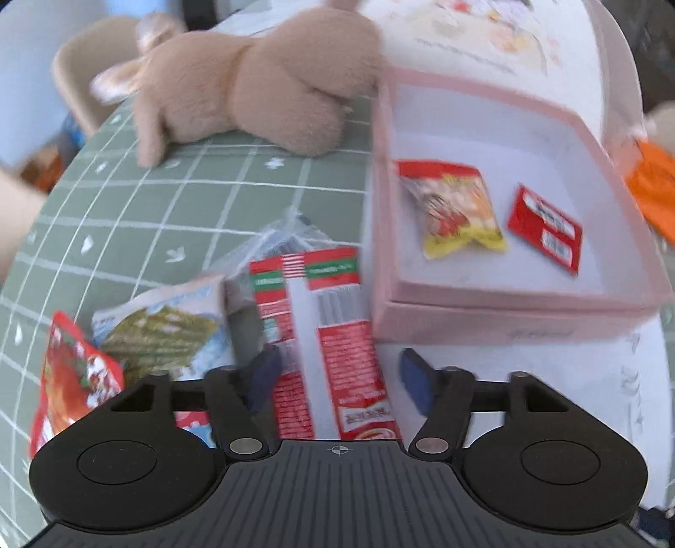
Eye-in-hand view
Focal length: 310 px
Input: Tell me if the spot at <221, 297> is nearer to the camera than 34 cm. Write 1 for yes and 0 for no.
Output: 1
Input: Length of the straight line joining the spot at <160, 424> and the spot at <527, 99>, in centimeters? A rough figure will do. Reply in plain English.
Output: The segment joining the spot at <160, 424> and the spot at <527, 99> has a length of 33 cm.
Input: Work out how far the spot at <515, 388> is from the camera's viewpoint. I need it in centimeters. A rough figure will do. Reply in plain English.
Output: The camera is separated from the spot at <515, 388> by 8 cm.
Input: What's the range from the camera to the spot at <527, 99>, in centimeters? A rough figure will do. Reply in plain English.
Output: The range from the camera to the spot at <527, 99> is 21 cm.
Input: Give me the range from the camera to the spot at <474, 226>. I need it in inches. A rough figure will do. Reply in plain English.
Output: In camera coordinates, the spot at <474, 226> has a depth of 8 in.
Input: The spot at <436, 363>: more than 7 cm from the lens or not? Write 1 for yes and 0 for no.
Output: 1
